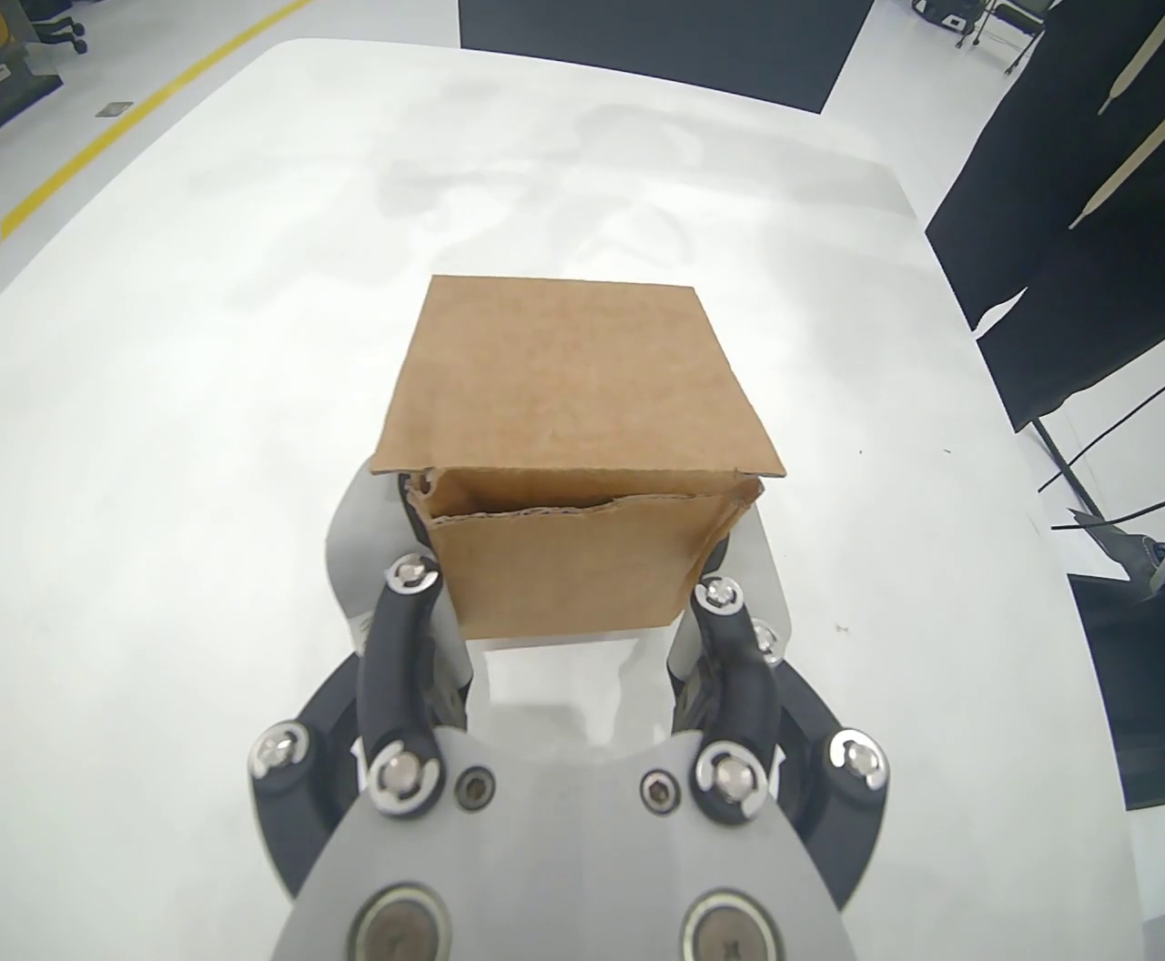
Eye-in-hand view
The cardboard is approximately 9 cm in width.
